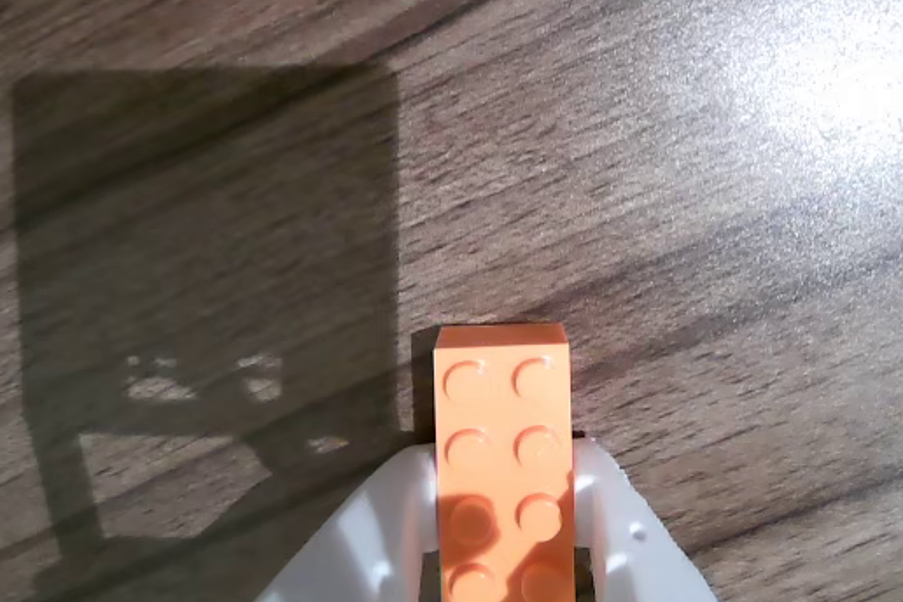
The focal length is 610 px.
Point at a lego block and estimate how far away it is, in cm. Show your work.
Location: (503, 377)
Opposite edges: (438, 470), (571, 467)
Size in the image = √((571 − 438)² + (470 − 467)²) = 133 px
Physical size ≈ 1.9 cm
Distance = focal length × physical size / size in the image = 610 × 1.9 / 133 = 8.7 cm
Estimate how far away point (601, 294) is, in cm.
9.1
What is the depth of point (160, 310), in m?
0.097
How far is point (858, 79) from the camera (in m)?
0.086
